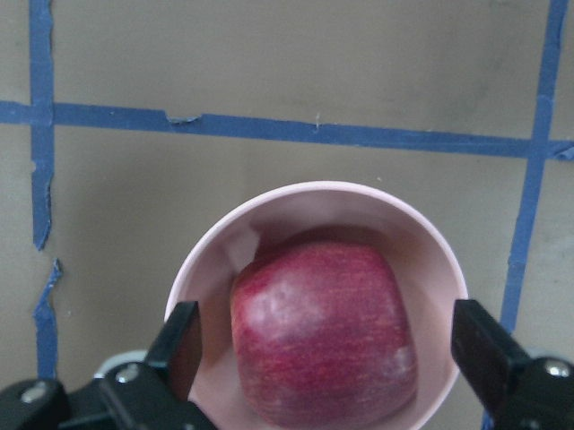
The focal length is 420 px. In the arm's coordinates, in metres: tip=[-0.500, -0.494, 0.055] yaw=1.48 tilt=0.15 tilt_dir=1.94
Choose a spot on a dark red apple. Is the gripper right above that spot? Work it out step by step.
Dark red apple: pixel (323, 331)
Going straight down, the gripper lands at: (324, 315)
Error right in the image ≈ -0.002 m
Error up in the image ≈ -0.003 m
Image right, in the arm's axes = (cos(yaw), sin(yaw)) = (cos(1.48), sin(1.48)) = (0.091, 0.996)
Image up, in the arm's axes = (-sin(yaw), cos(yaw)) = (-0.996, 0.091)
Move = error right × image right + error up × image up = -0.002 × (0.091, 0.996) + (-0.003) × (-0.996, 0.091) = (0.003, -0.002) m
Target = tip + move = (-0.500, -0.494) + (0.003, -0.002) = (-0.497, -0.496) m
Distance to move = √(0.003² + (-0.002)²) = 0.004 m
Lined up (within 0.02 m)? 0.004 < 0.02, so yes
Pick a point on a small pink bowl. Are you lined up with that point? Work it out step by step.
Small pink bowl: pixel (216, 241)
Going straight down, the gripper lands at: (324, 315)
Error right in the image ≈ -0.041 m
Error up in the image ≈ 0.026 m
Image right, in the arm's axes = (cos(yaw), sin(yaw)) = (cos(1.48), sin(1.48)) = (0.091, 0.996)
Image up, in the arm's axes = (-sin(yaw), cos(yaw)) = (-0.996, 0.091)
Move = error right × image right + error up × image up = -0.041 × (0.091, 0.996) + 0.026 × (-0.996, 0.091) = (-0.030, -0.038) m
Target = tip + move = (-0.500, -0.494) + (-0.030, -0.038) = (-0.530, -0.532) m
Distance to move = √((-0.030)² + (-0.038)²) = 0.048 m
Lined up (within 0.02 m)? 0.048 ≥ 0.02, so no
